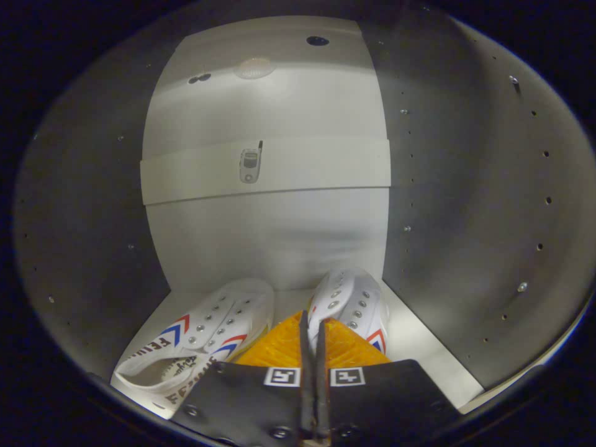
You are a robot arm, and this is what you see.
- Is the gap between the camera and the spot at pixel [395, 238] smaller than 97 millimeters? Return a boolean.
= false
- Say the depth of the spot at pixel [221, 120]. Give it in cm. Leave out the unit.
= 20.8
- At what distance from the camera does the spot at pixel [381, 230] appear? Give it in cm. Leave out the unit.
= 24.9
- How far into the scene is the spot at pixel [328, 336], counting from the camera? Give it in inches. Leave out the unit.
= 4.1
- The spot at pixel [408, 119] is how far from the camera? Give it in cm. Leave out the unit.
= 16.8
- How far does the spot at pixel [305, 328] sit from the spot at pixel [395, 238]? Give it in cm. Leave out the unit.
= 17.4
